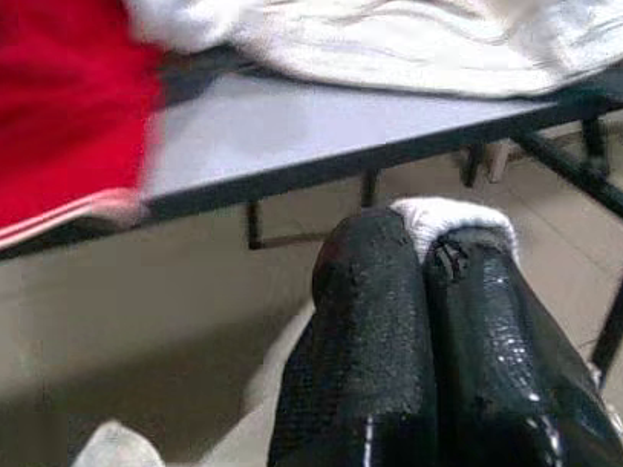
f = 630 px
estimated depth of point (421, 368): 6 cm
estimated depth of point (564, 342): 7 cm
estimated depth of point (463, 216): 9 cm
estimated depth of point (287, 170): 33 cm
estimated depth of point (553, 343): 6 cm
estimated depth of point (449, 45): 44 cm
